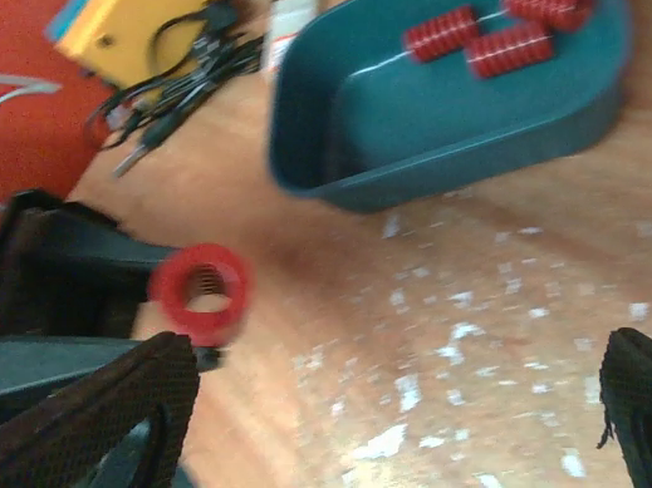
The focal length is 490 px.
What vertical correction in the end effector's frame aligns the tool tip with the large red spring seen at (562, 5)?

3.4 cm up

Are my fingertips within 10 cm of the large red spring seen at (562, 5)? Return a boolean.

false

